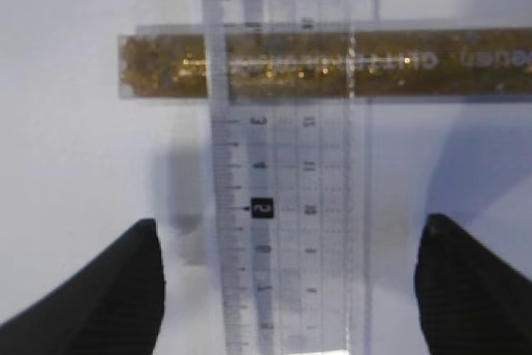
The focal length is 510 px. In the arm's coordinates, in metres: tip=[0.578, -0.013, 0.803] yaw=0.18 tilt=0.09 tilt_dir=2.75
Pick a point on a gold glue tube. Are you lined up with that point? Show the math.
Gold glue tube: at (352, 63)
Going straight down, the gripper lands at: (287, 230)
Error right in the image ≈ 0.013 m
Error up in the image ≈ 0.041 m
Image right, in the arm's axes = (cos(yaw), sin(yaw)) = (cos(0.18), sin(0.18)) = (0.984, 0.179)
Image up, in the arm's axes = (-sin(yaw), cos(yaw)) = (-0.179, 0.984)
Move = error right × image right + error up × image up = 0.013 × (0.984, 0.179) + 0.041 × (-0.179, 0.984) = (0.005, 0.043) m
New position = tip + move = (0.578, -0.013) + (0.005, 0.043) = (0.583, 0.030) m
Distance to move = √(0.005² + 0.043²) = 0.043 m
Lined up (within 0.02 m)? 0.043 ≥ 0.02, so no
